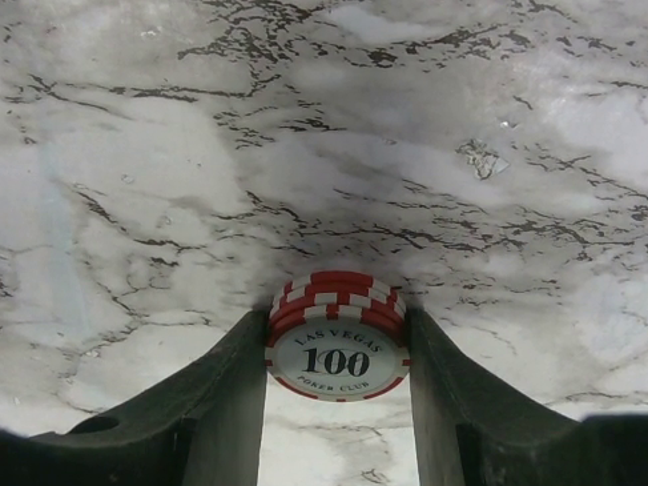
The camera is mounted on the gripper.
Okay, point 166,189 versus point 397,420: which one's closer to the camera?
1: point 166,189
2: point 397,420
2: point 397,420
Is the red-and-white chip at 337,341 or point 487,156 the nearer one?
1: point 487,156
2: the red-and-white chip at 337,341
1: point 487,156
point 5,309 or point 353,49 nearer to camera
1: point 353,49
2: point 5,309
1: point 353,49
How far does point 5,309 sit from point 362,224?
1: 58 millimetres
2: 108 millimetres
2: 108 millimetres
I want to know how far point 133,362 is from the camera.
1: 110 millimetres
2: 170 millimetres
2: 170 millimetres
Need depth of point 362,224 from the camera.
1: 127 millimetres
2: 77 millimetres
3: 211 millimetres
1: 127 millimetres
